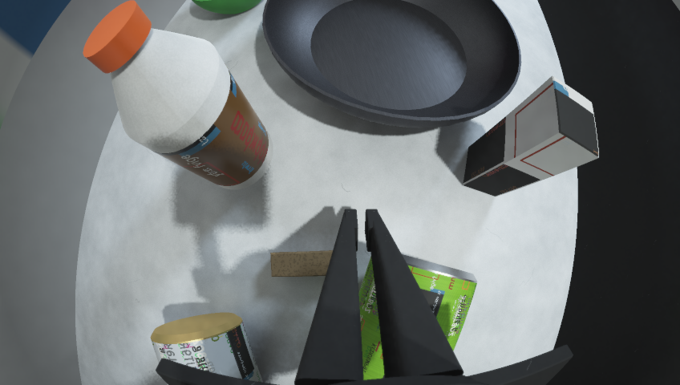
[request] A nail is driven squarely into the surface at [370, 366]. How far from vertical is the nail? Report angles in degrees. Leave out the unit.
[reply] 34
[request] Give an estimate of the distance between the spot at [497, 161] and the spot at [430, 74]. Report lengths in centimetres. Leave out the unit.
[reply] 11.6
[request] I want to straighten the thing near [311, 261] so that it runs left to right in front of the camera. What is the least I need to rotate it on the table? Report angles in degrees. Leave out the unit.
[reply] 3
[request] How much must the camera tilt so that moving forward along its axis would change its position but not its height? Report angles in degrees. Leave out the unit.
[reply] 79
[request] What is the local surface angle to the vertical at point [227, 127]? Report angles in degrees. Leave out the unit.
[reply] 0
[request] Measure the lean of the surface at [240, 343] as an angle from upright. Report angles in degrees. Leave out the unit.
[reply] 6
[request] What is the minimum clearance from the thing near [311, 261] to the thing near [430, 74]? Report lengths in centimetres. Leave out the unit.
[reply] 9.3
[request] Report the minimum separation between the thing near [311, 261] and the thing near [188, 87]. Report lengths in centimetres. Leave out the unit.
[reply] 6.0
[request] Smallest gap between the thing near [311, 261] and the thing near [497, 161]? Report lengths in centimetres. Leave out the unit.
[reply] 11.3
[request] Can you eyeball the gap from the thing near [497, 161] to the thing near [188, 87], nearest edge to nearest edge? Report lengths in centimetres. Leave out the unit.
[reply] 16.7
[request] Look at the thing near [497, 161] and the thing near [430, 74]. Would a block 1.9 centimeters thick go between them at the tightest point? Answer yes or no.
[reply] No
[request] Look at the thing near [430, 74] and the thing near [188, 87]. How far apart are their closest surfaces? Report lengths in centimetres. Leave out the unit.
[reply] 3.4
